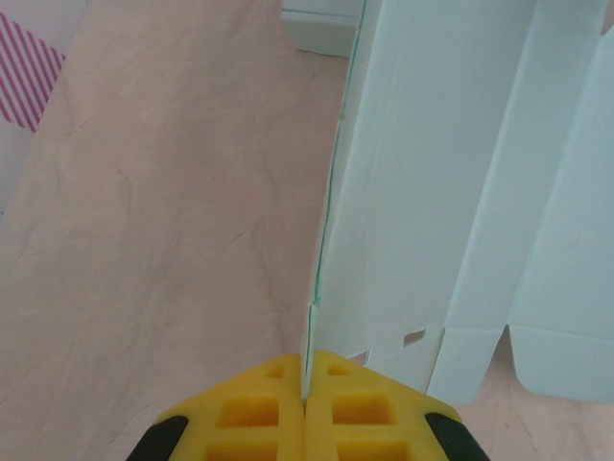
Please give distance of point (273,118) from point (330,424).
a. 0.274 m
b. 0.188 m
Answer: a.
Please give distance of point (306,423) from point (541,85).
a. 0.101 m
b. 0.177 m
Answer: b.
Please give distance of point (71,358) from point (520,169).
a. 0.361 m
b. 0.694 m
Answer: a.
